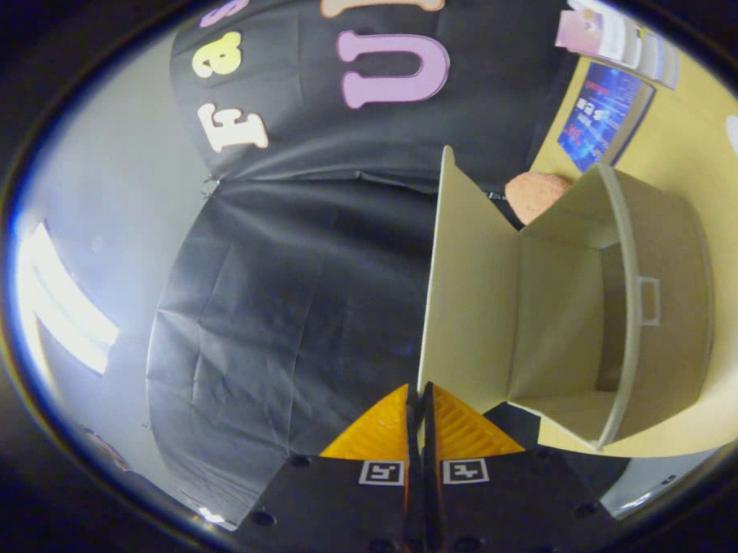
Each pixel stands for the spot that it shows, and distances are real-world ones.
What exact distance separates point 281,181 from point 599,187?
104.6 centimetres

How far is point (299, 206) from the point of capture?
92.7cm

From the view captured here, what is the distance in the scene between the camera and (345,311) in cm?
73.0

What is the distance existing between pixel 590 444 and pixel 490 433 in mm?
112

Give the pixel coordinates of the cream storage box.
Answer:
(626, 305)

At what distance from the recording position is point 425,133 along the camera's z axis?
703 mm

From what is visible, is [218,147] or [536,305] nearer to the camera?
[536,305]

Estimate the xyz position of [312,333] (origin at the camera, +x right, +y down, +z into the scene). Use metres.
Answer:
(-0.158, 0.176, 0.707)

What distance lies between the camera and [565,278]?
300 mm

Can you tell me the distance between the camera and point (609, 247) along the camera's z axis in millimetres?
284

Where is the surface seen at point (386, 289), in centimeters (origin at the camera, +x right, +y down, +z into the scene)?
(4.7, 4.3, 75.2)

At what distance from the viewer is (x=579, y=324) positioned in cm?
28.0

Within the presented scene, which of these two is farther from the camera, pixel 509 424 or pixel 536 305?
pixel 509 424

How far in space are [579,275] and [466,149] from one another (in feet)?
2.067

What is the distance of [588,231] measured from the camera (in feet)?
0.861

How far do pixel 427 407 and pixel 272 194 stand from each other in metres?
1.053

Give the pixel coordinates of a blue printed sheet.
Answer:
[602, 114]

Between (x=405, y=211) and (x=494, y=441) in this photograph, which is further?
(x=405, y=211)

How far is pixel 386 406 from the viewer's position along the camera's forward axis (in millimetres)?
117

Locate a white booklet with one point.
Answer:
(615, 37)
